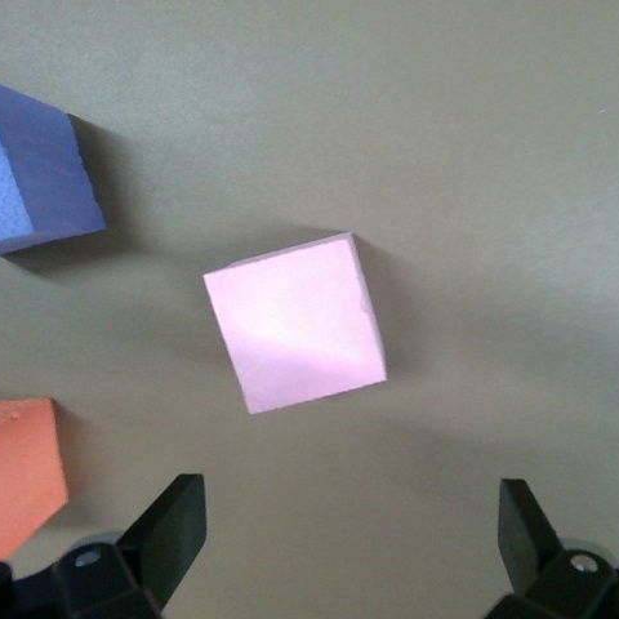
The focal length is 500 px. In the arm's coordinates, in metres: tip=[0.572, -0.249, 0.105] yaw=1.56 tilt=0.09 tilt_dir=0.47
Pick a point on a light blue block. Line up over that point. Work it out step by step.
Light blue block: at (29, 186)
Spot straight below the gripper: (357, 395)
Offset right in the image ≈ -0.127 m
Offset up in the image ≈ 0.109 m
Image right, in the arm's axes = (cos(yaw), sin(yaw)) = (cos(1.56), sin(1.56)) = (0.011, 1.000)
Image up, in the arm's axes = (-sin(yaw), cos(yaw)) = (-1.000, 0.011)
Move = offset right × image right + offset up × image up = -0.127 × (0.011, 1.000) + 0.109 × (-1.000, 0.011) = (-0.110, -0.126) m
Target = tip + move = (0.572, -0.249) + (-0.110, -0.126) = (0.462, -0.375) m
Distance to move = √((-0.110)² + (-0.126)²) = 0.167 m
Lined up before moving (within 0.02 m)? 0.167 ≥ 0.02, so no
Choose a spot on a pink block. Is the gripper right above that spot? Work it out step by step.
Pink block: at (293, 308)
Spot straight below the gripper: (357, 395)
Offset right in the image ≈ -0.024 m
Offset up in the image ≈ 0.058 m
Image right, in the arm's axes = (cos(yaw), sin(yaw)) = (cos(1.56), sin(1.56)) = (0.011, 1.000)
Image up, in the arm's axes = (-sin(yaw), cos(yaw)) = (-1.000, 0.011)
Move = offset right × image right + offset up × image up = -0.024 × (0.011, 1.000) + 0.058 × (-1.000, 0.011) = (-0.058, -0.023) m
Target = tip + move = (0.572, -0.249) + (-0.058, -0.023) = (0.514, -0.272) m
Distance to move = √((-0.058)² + (-0.023)²) = 0.062 m
Lined up (within 0.02 m)? 0.062 ≥ 0.02, so no
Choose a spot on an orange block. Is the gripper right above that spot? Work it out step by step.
Orange block: at (17, 489)
Spot straight below the gripper: (357, 395)
Offset right in the image ≈ -0.167 m
Offset up in the image ≈ -0.033 m
Image right, in the arm's axes = (cos(yaw), sin(yaw)) = (cos(1.56), sin(1.56)) = (0.011, 1.000)
Image up, in the arm's axes = (-sin(yaw), cos(yaw)) = (-1.000, 0.011)
Move = offset right × image right + offset up × image up = -0.167 × (0.011, 1.000) + (-0.033) × (-1.000, 0.011) = (0.031, -0.167) m
Target = tip + move = (0.572, -0.249) + (0.031, -0.167) = (0.603, -0.416) m
Distance to move = √(0.031² + (-0.167)²) = 0.170 m
Lined up (within 0.02 m)? 0.170 ≥ 0.02, so no
